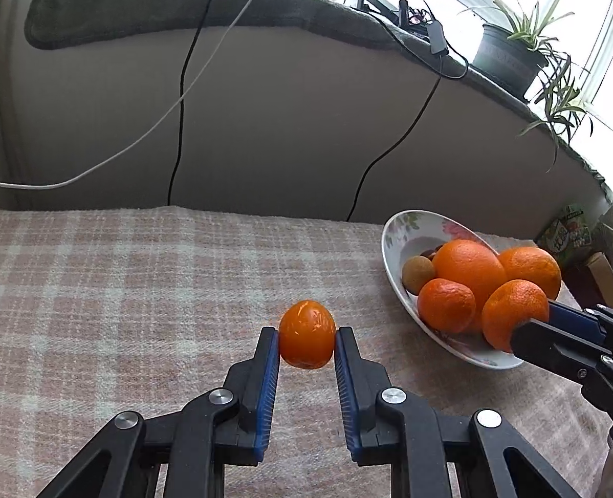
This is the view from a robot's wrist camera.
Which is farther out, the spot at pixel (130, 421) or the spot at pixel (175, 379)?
The spot at pixel (175, 379).

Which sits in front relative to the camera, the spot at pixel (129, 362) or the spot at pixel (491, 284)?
The spot at pixel (129, 362).

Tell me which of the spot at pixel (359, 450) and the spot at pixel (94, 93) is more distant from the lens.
The spot at pixel (94, 93).

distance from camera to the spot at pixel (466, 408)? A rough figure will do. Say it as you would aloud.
Nineteen centimetres.

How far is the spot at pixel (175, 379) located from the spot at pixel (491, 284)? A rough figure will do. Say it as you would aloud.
Twenty-two centimetres.

